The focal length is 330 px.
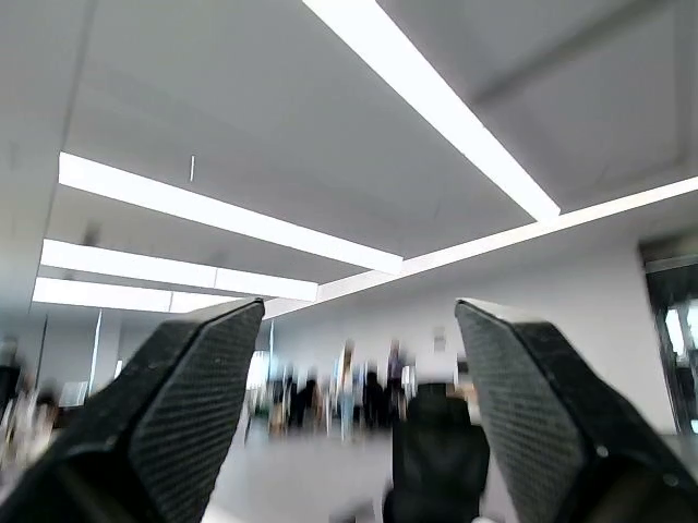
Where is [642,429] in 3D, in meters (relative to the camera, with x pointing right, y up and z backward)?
(0.043, -0.022, -0.049)

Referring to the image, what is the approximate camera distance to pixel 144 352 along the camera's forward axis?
0.060 meters

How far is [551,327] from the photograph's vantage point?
0.218ft

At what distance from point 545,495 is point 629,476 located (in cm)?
1.6

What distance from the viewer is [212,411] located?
0.223 ft

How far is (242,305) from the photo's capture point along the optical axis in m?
0.085

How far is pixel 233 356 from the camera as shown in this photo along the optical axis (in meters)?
0.079

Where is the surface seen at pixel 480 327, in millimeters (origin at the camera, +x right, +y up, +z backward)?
(31, -11, -81)

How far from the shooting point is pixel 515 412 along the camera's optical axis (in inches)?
2.59

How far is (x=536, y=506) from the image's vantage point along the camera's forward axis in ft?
0.198

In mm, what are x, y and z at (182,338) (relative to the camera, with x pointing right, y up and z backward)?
(-33, -10, -63)

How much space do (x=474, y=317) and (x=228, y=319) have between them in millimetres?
61

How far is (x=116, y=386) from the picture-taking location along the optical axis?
2.09 inches

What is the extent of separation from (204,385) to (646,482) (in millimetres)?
72

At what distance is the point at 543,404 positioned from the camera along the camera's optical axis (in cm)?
5.8
